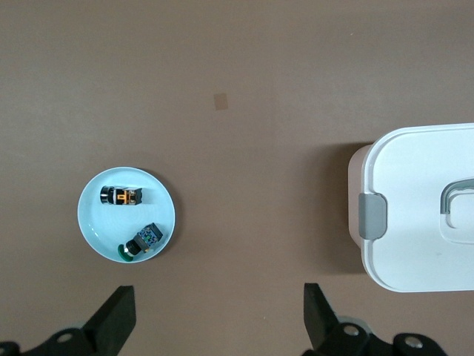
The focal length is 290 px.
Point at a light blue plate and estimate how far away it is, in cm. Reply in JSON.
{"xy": [107, 225], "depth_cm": 55.8}
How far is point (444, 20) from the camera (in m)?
0.51
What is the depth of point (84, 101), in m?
0.54
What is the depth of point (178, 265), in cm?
57.1
